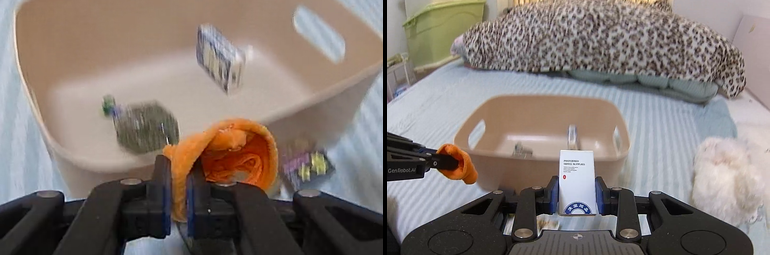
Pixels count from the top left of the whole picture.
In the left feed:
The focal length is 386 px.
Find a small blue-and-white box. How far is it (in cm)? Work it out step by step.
Position in the image: (219, 58)
Edge pixels: (197, 34), (241, 79)
Apparent size = √((241 - 197)² + (79 - 34)²) = 63 px
Real size ≈ 6.9 cm
Distance from the camera = focal length × real size / apparent size = 386 × 6.9 / 63 = 42.3 cm
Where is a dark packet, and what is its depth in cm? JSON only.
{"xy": [147, 126], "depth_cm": 32.4}
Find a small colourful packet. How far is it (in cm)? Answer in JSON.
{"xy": [307, 164], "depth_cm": 30.4}
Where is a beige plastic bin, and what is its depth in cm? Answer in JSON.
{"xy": [348, 106], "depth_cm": 29.3}
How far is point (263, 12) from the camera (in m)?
0.43
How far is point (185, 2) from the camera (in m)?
0.39
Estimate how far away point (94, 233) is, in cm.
7.5
